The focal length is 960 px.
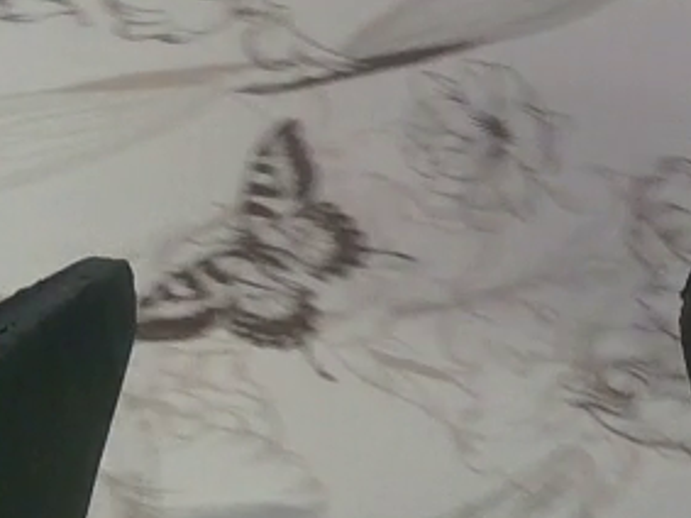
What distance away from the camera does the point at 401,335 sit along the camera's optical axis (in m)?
0.298

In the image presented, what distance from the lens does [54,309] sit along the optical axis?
4.70 inches

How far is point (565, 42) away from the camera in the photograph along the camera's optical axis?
334 mm

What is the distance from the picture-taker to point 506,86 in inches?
12.93

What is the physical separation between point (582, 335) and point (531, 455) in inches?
1.59

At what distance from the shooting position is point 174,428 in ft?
0.952

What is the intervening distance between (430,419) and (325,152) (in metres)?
0.094

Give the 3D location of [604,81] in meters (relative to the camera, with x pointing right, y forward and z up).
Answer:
(0.091, 0.328, 0.062)

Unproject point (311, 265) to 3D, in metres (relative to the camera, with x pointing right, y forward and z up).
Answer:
(-0.010, 0.307, -0.001)

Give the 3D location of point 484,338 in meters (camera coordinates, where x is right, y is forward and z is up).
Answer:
(0.043, 0.297, -0.024)

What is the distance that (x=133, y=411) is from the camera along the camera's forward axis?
0.959 ft

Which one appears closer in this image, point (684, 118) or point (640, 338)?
point (640, 338)

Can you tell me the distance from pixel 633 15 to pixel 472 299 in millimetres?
125

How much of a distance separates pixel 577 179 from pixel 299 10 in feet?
0.382

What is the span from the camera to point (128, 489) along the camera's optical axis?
28.4 cm

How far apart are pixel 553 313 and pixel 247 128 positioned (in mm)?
118

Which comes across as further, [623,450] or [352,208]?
[352,208]

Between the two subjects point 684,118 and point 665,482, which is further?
point 684,118

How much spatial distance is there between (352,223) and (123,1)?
4.75 inches

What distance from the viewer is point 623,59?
1.087ft

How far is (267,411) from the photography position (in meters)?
0.291
